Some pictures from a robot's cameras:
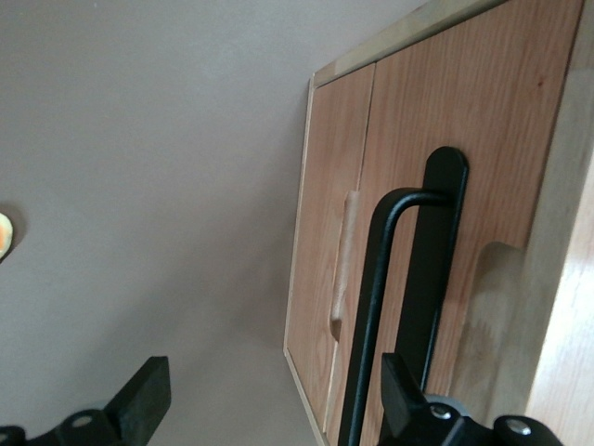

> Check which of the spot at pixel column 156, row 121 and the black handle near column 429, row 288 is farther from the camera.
The spot at pixel column 156, row 121.
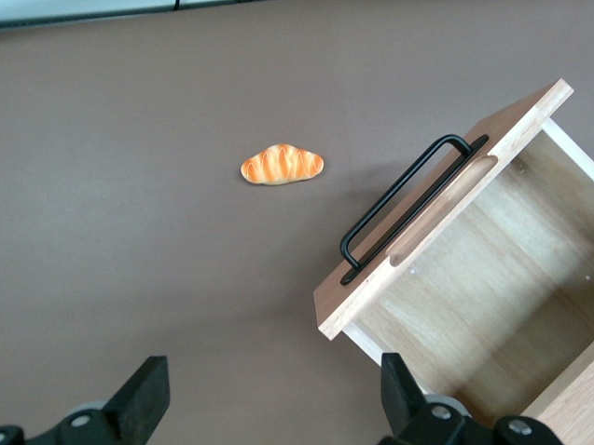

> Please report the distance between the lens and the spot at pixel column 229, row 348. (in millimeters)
Approx. 624 millimetres.
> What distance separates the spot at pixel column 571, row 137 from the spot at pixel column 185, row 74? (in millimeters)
Approx. 664 millimetres.
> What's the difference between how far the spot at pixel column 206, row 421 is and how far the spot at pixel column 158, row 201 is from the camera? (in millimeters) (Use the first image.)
Approx. 77 millimetres.
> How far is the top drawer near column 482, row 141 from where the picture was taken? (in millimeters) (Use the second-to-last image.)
Approx. 153 millimetres.
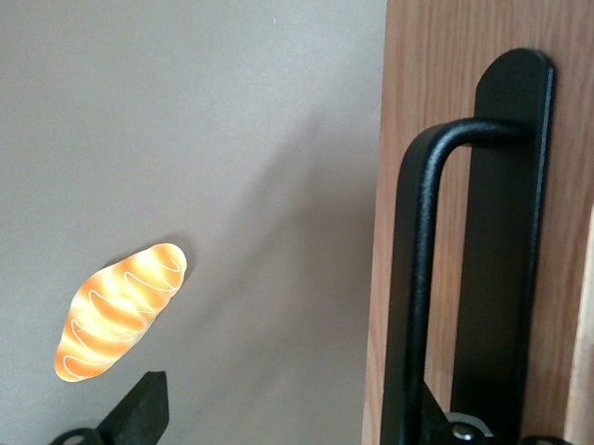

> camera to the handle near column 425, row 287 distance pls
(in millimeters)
Approx. 99 millimetres.
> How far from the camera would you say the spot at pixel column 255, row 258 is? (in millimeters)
Approx. 362 millimetres.
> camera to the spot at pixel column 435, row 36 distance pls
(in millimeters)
Approx. 151 millimetres.
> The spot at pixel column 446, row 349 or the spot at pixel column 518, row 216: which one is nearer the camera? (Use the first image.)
The spot at pixel column 518, row 216.
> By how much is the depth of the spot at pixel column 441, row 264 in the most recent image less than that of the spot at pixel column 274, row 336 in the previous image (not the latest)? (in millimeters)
482 millimetres.
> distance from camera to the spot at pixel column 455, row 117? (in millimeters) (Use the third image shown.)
Approx. 139 millimetres.
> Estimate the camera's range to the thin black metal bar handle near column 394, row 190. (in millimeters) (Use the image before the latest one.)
Approx. 353 millimetres.
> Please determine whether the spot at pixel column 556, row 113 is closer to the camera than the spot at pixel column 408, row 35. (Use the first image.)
Yes.
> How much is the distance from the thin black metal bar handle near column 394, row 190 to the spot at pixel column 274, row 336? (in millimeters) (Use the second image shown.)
Approx. 379 millimetres.
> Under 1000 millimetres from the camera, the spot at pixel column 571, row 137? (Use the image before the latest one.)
Yes.
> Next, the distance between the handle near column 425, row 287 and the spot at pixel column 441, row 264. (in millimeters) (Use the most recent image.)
Approx. 47 millimetres.
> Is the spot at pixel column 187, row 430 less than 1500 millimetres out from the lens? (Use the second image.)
Yes.
